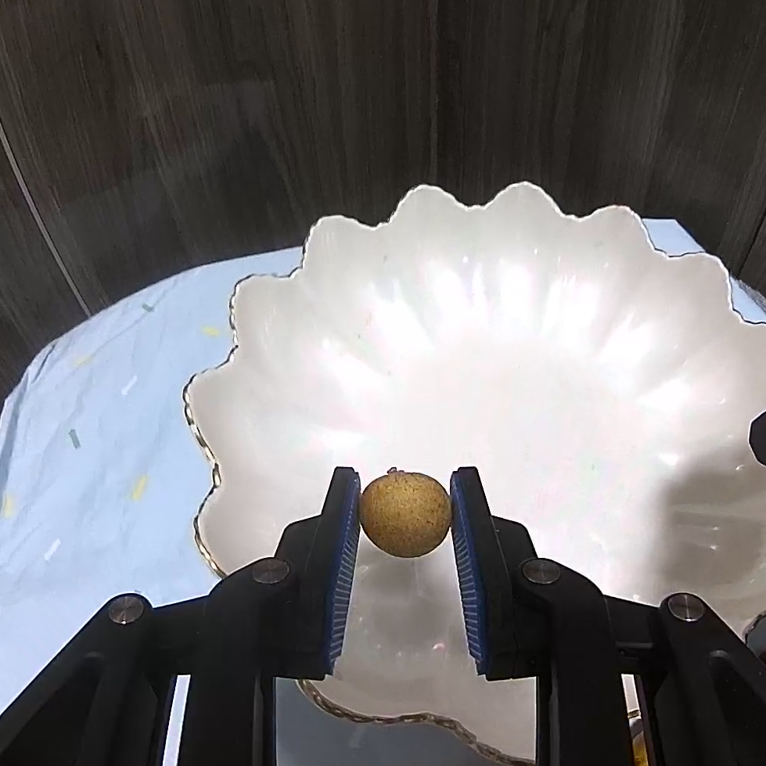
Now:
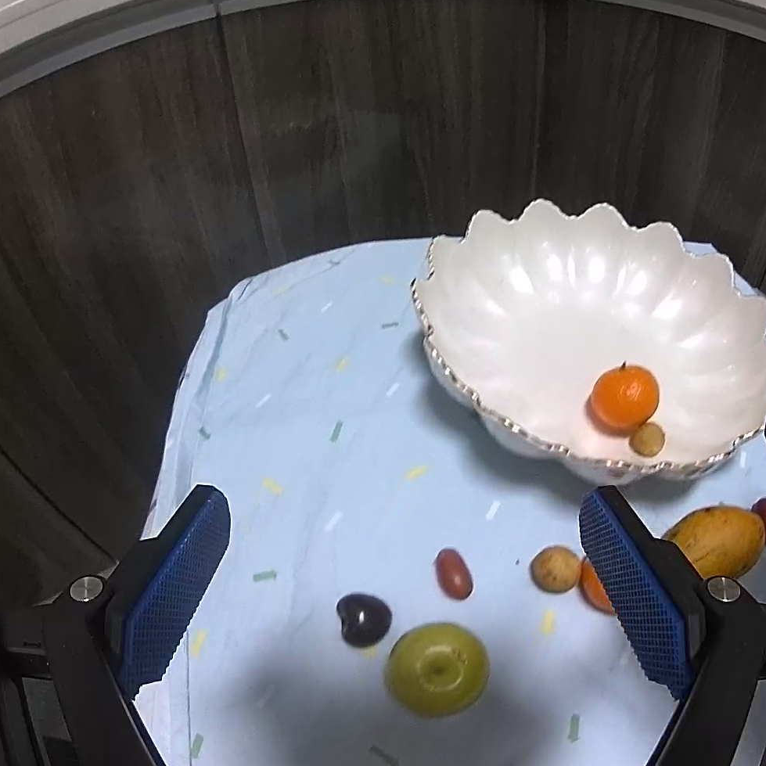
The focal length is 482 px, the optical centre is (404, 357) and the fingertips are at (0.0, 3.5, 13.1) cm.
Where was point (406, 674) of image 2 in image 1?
out of view
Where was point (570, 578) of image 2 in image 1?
out of view
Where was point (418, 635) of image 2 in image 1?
out of view
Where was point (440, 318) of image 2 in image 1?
[249, 415]
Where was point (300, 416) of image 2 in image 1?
[93, 575]
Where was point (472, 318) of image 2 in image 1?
[316, 395]
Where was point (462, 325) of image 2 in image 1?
[296, 414]
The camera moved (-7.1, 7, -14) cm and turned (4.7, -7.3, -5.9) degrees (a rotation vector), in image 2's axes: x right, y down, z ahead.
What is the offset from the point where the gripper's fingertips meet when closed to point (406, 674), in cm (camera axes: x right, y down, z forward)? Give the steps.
Same point in image 1: out of view, so can't triangulate
Estimated depth ≈ 17.9 cm
Right of the camera ≈ 0.1 cm
Down from the camera ≈ 13.9 cm
From the fingertips = (right, down, depth) − fingertips = (0.1, 13.9, 17.9) − (0.0, 3.5, 13.1) = (0.1, 10.4, 4.8) cm
Would the fingertips close on that exact spot? no
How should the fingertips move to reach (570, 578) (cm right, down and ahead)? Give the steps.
Same point in image 1: out of view, so can't triangulate
Estimated depth ≈ 22.9 cm
Right of the camera ≈ 8.9 cm
Down from the camera ≈ 11.9 cm
From the fingertips = (right, down, depth) − fingertips = (8.9, 11.9, 22.9) − (0.0, 3.5, 13.1) = (8.9, 8.4, 9.8) cm
Would the fingertips close on that exact spot? no
